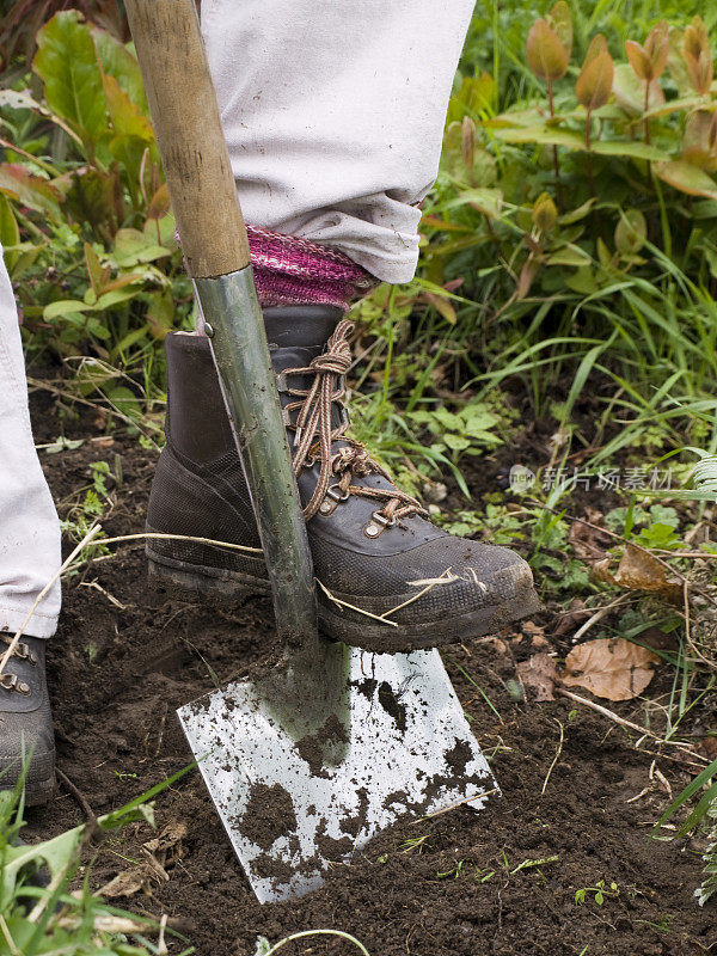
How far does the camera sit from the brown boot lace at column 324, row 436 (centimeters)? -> 113.4 centimetres.
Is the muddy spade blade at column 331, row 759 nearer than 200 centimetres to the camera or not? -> Yes.
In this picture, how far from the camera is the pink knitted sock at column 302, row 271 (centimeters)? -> 110.5 centimetres.
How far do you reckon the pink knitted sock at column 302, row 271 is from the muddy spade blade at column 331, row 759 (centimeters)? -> 36.8 centimetres.
